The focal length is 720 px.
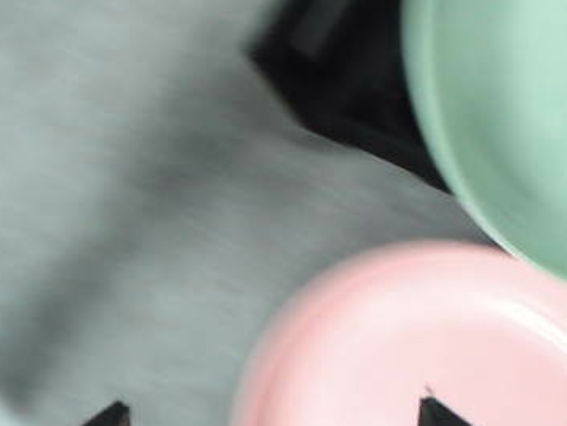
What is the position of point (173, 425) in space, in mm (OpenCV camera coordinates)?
(-65, 126, 419)

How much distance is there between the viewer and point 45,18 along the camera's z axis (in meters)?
0.63

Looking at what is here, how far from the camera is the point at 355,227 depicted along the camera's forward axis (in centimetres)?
42.1

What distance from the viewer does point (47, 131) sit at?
1.884ft

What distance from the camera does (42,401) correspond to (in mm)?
468

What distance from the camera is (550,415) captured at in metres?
0.33

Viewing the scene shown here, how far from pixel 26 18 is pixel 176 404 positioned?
39.8 centimetres

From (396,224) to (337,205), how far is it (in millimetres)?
40

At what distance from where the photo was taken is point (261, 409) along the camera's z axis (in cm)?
37.2

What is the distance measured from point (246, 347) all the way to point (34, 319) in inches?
6.83

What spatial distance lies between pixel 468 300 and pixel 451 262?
0.070ft

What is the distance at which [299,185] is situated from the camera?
17.73 inches

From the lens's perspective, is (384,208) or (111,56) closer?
(384,208)

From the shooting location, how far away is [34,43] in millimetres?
626

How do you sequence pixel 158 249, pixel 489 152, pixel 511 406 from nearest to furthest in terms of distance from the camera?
pixel 489 152
pixel 511 406
pixel 158 249

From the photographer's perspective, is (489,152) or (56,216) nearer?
(489,152)

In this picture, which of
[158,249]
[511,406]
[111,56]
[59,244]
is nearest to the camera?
[511,406]

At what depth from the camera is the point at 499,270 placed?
1.135 feet

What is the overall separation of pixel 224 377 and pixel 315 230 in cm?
10.3

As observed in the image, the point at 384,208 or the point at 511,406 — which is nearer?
the point at 511,406

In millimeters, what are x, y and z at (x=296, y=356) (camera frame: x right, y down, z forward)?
(7, 76, 378)

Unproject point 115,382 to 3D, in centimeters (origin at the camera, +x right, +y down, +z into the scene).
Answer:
(-10.6, 10.7, 44.9)

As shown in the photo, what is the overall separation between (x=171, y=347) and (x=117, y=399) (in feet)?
0.16
